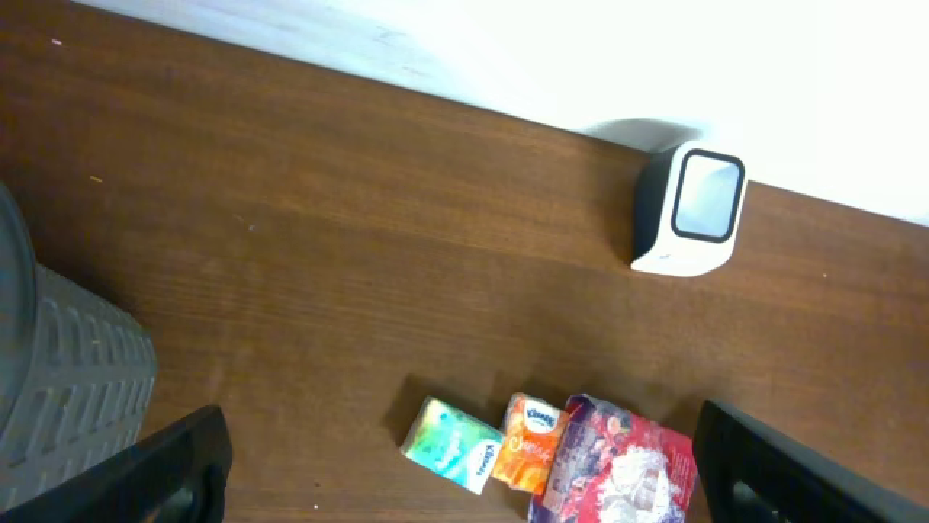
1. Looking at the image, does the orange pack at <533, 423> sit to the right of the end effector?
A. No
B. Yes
B
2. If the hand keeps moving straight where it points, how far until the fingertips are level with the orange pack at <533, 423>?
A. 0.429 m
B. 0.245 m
B
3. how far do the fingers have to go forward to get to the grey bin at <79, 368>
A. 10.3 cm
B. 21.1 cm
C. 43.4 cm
A
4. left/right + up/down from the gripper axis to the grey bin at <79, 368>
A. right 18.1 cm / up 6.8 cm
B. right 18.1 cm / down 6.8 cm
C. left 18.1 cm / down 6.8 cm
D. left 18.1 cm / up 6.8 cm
C
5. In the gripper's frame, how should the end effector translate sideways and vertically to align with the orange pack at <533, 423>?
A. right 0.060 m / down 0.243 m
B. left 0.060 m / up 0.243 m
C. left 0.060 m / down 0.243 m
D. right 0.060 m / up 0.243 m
A
